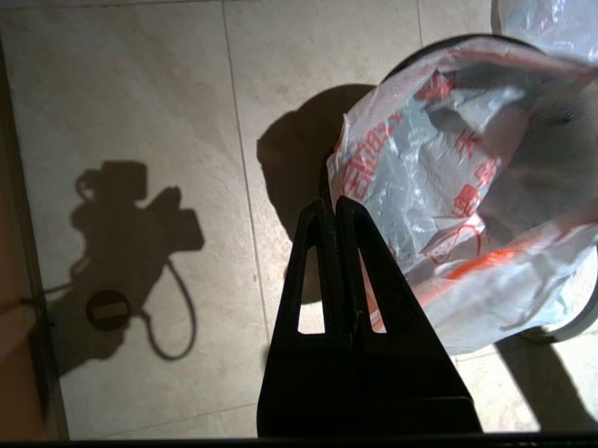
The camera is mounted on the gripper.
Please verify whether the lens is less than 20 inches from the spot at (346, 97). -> no
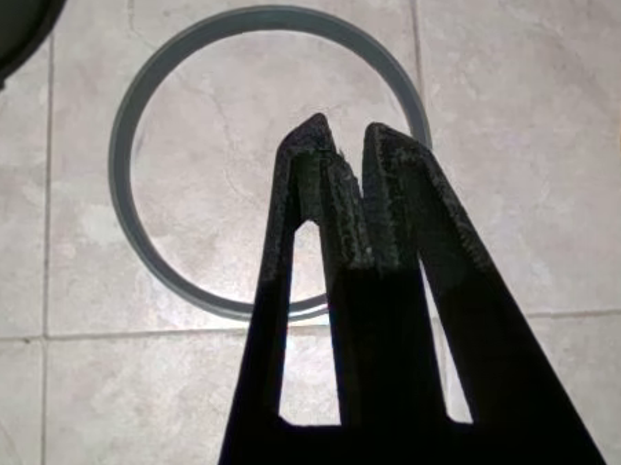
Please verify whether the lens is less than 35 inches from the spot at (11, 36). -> yes
